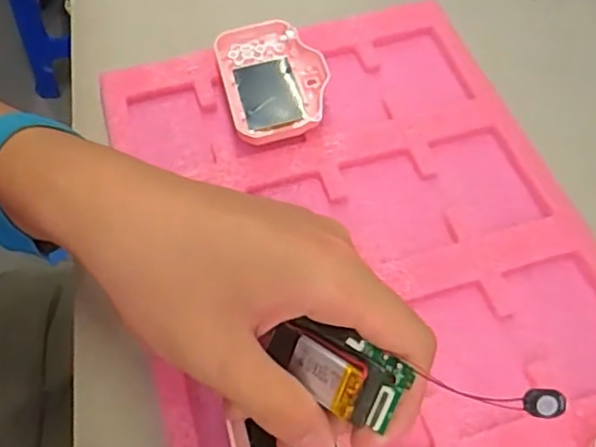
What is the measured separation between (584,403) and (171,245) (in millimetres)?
196

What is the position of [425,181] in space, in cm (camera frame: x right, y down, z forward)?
(7.1, -2.4, 35.0)

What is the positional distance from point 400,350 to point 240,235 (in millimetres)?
71

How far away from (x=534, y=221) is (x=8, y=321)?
0.36 meters

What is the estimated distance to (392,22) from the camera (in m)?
0.40

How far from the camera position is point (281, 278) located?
0.22m

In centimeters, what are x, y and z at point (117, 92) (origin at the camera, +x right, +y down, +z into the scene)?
(-11.1, -8.1, 37.4)

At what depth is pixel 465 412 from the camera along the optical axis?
28.8 cm

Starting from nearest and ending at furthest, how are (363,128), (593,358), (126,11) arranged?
(593,358) → (363,128) → (126,11)

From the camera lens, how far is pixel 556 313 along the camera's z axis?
0.31 meters

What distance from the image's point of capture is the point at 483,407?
290 millimetres

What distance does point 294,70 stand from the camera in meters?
0.38

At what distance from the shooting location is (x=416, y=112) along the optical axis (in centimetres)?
36.6

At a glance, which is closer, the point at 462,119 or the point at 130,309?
the point at 130,309

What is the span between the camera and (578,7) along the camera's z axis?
425 millimetres

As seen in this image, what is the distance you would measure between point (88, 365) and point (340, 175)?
0.16 m

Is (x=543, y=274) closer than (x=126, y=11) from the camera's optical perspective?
Yes

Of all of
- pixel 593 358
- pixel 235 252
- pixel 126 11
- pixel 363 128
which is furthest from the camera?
pixel 126 11

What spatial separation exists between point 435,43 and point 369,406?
0.25 m

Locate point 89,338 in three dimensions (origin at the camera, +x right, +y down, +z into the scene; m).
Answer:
(-0.105, 0.057, 0.315)

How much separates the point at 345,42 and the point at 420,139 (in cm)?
9.0

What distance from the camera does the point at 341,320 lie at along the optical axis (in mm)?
228

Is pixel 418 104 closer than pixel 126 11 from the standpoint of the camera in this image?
Yes
